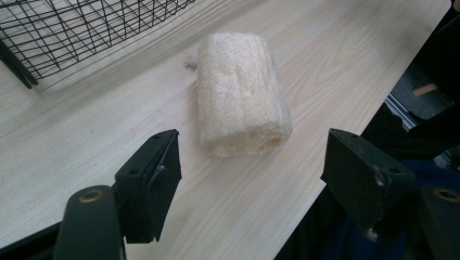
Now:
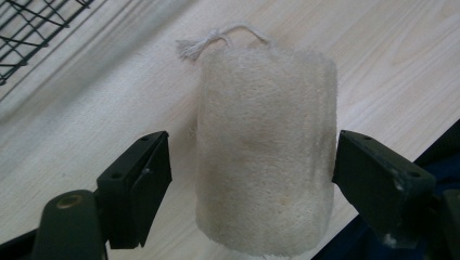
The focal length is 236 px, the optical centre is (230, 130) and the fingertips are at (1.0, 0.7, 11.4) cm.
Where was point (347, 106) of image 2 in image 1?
[294, 106]
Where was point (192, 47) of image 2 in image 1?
[193, 59]
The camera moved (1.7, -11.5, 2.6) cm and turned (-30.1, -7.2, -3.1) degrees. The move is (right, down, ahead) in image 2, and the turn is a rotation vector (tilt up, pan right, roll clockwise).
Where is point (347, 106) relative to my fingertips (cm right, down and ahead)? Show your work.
Match in image 1: (294, 106)
Lens distortion: small
With the camera's turn undone = (294, 106) rotated by (30.1, 7.2, 3.1) degrees = (353, -40)
Shift in y = -40 - 106 = -146 px
Pixels from centre = -40 - 130 = -170 px
Depth = (focal length × move down - pixels from centre × move ahead) / shift = (236 × (-11.5) - (-170) × 2.6) / (-146) = (-2714 - (-442)) / (-146) = -2272 / (-146) = 15.6 cm
Right of the camera = (x - centre x) × depth / focal length = (347 - 230) × 15.6 / 236 = 7.7 cm
Down from the camera = (y - centre y) × depth / focal length = (106 - 130) × 15.6 / 236 = -1.6 cm
Offset = (right, down, depth) - fingertips = (7.7, -1.6, 15.6) - (1.0, 0.7, 11.4) = (6.7, -2.3, 4.2) cm
Between the fingers? no
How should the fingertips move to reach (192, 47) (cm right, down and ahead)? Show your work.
Match in image 1: (193, 59)
Lens distortion: small
With the camera's turn undone = (193, 59) rotated by (30.1, 7.2, 3.1) degrees = (225, -121)
Shift in y = -121 - 47 = -168 px
Pixels from centre = -121 - 130 = -251 px
Depth = (focal length × move down - pixels from centre × move ahead) / shift = (236 × (-11.5) - (-251) × 2.6) / (-168) = (-2714 - (-652.6)) / (-168) = -2061.4 / (-168) = 12.3 cm
Right of the camera = (x - centre x) × depth / focal length = (192 - 230) × 12.3 / 236 = -2.0 cm
Down from the camera = (y - centre y) × depth / focal length = (47 - 130) × 12.3 / 236 = -4.3 cm
Offset = (right, down, depth) - fingertips = (-2.0, -4.3, 12.3) - (1.0, 0.7, 11.4) = (-3.0, -5.0, 0.9) cm
Between the fingers? no
